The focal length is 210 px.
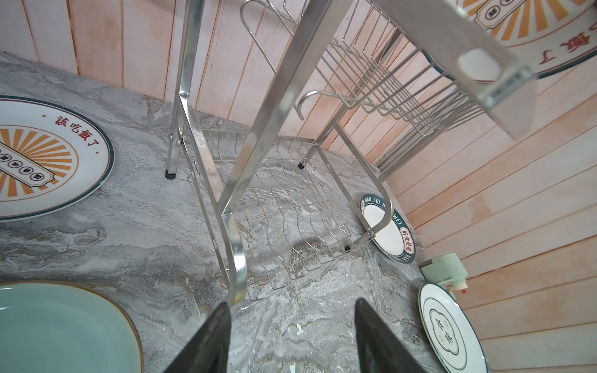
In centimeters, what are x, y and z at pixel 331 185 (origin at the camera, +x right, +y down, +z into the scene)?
(11.1, -1.9, 59.1)

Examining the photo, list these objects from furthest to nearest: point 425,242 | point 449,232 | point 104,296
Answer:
point 425,242
point 449,232
point 104,296

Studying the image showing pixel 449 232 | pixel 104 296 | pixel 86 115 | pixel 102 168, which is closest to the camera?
pixel 104 296

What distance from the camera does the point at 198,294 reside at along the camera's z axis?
0.278 meters

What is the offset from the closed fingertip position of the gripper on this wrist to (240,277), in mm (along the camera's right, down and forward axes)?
(-44, 18, 87)

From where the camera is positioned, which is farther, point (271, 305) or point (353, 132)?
point (353, 132)

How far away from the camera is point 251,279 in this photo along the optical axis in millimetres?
325

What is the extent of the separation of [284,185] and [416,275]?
42.0cm

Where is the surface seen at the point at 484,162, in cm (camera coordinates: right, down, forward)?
(56.7, -8.2, 61.7)

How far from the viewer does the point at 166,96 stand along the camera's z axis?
0.463 m

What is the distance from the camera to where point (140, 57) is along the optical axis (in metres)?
0.400

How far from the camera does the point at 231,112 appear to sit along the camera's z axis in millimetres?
533

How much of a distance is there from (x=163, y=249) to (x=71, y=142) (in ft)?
0.641

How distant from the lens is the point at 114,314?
213mm

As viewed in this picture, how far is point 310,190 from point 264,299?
0.272 meters

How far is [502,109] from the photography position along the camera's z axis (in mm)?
69

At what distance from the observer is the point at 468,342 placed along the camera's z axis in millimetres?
492

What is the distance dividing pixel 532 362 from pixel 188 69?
2.979 ft

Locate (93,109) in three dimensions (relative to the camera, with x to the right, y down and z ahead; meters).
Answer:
(-0.331, -0.129, 0.348)

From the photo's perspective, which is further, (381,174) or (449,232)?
(449,232)

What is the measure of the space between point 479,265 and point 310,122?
0.625 m

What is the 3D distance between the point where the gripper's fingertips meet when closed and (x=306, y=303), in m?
0.285

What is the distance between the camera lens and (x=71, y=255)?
23.7 centimetres

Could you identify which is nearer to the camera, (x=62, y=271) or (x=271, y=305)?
(x=62, y=271)

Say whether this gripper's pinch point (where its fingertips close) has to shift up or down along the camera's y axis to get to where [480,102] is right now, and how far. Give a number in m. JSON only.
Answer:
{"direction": "up", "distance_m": 0.078}

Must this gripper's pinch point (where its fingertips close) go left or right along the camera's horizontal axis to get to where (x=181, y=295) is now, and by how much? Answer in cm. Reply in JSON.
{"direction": "left", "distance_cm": 14.2}

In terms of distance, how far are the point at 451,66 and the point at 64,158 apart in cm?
41.8
